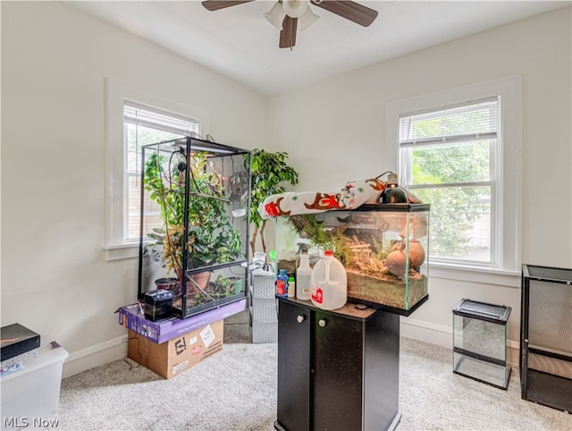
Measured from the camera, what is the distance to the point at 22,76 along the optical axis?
183cm

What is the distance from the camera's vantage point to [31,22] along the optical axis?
1.87m

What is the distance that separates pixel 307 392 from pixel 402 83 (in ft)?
8.83

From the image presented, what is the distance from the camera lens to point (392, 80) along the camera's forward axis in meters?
2.78

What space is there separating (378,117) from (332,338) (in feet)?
7.48

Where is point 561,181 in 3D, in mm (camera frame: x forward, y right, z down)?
(2055, 1977, -247)

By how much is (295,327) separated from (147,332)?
1.20 metres

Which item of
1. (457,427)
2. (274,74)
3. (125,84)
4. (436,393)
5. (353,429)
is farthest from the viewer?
(274,74)

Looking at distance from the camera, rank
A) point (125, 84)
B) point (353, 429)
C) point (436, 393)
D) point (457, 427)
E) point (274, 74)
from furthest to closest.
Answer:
point (274, 74), point (125, 84), point (436, 393), point (457, 427), point (353, 429)

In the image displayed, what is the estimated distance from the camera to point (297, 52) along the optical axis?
2674mm

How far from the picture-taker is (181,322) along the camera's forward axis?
2100 mm

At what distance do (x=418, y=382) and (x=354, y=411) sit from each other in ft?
3.38

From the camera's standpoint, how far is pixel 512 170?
222 centimetres

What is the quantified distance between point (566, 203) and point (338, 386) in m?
2.09

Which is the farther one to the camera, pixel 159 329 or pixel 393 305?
pixel 159 329

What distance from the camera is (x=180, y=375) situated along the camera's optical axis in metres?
2.10

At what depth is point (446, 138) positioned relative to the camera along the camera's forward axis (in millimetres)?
2533

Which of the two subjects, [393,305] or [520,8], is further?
[520,8]

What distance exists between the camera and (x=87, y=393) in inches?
73.7

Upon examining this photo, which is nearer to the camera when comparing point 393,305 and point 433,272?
point 393,305

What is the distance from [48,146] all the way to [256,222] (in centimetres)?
186

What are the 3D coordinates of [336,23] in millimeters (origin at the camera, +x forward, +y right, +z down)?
(2232, 393, -1493)

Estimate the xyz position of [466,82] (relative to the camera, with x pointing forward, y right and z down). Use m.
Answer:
(2.42, 1.52, -1.12)
